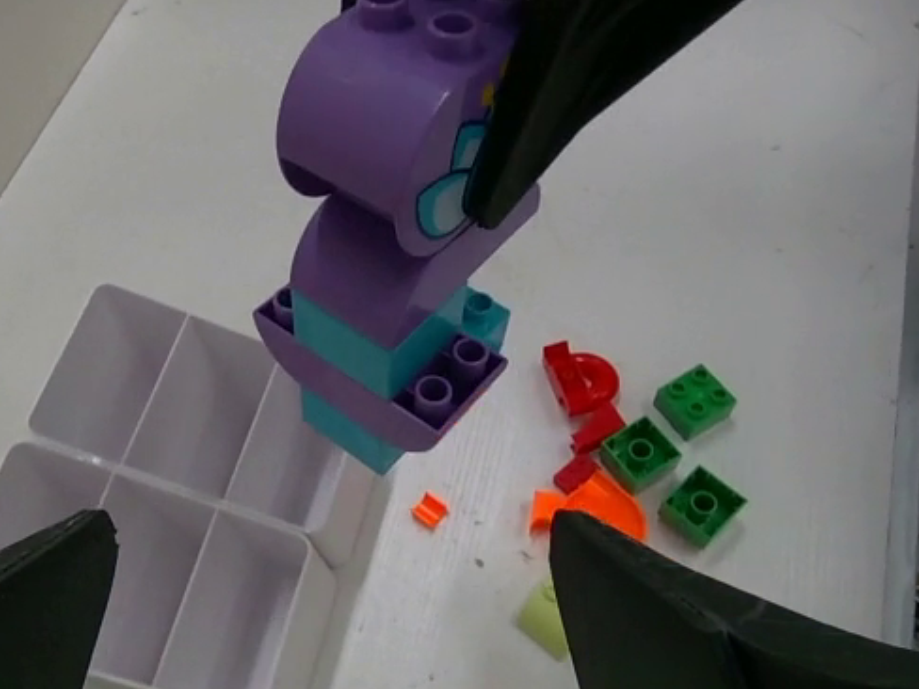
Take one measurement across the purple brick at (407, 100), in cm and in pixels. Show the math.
True size ≈ 3.8 cm
Edge pixels: (297, 65), (485, 126)
Size in pixels = √((485 − 297)² + (126 − 65)²) = 198 px
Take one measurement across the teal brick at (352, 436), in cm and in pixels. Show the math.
True size ≈ 3.3 cm
Edge pixels: (301, 403), (393, 463)
Size in pixels = √((393 − 301)² + (463 − 403)²) = 110 px
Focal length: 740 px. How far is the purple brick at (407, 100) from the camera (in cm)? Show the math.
Distance from the camera = focal length × true size / size in pixels = 740 × 3.8 / 198 = 14.2 cm
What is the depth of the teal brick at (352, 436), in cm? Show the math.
Distance from the camera = focal length × true size / size in pixels = 740 × 3.3 / 110 = 22.2 cm
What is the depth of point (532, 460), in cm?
45.3
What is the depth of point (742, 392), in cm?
44.7
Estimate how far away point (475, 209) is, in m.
0.156
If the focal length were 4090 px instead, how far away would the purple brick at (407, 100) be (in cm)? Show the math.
Distance from the camera = focal length × true size / size in pixels = 4090 × 3.8 / 198 = 78.5 cm
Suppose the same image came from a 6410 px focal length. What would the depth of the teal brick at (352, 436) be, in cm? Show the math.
Distance from the camera = focal length × true size / size in pixels = 6410 × 3.3 / 110 = 192.3 cm
